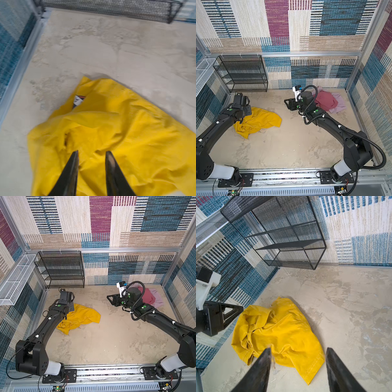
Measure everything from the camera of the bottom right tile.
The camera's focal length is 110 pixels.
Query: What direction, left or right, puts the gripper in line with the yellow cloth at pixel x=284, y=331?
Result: left
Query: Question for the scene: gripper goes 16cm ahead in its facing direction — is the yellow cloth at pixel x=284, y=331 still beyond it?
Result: Yes.
